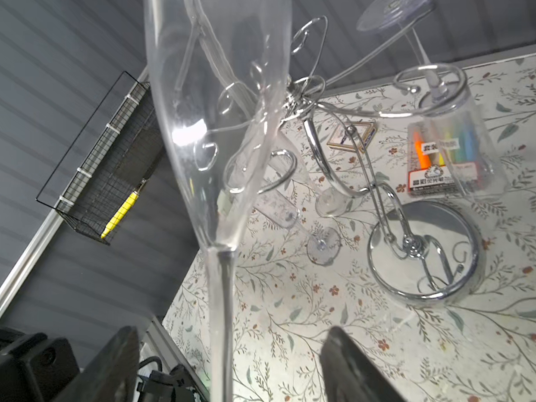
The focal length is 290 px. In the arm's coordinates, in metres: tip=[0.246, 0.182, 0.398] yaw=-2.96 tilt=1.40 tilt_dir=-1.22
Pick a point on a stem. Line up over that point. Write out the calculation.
Stem: pixel (221, 258)
Where the gripper would land: below the picture
Error right in the picture ≈ 0.011 m
Error up in the picture ≈ 0.017 m
Picture right, in the arm's axes = (cos(yaw), sin(yaw)) = (cos(-2.96), sin(-2.96)) = (-0.984, -0.181)
Picture up, in the arm's axes = (-sin(yaw), cos(yaw)) = (0.181, -0.984)
Move = error right · picture right + error up · picture up = 0.011 · (-0.984, -0.181) + 0.017 · (0.181, -0.984) = (-0.008, -0.019) m
Goal = tip + move = (0.246, 0.182) + (-0.008, -0.019) = (0.238, 0.163) m
Length of the move = √((-0.008)² + (-0.019)²) = 0.021 m
Lined up already (within 0.02 m)? 0.021 ≥ 0.02, so no
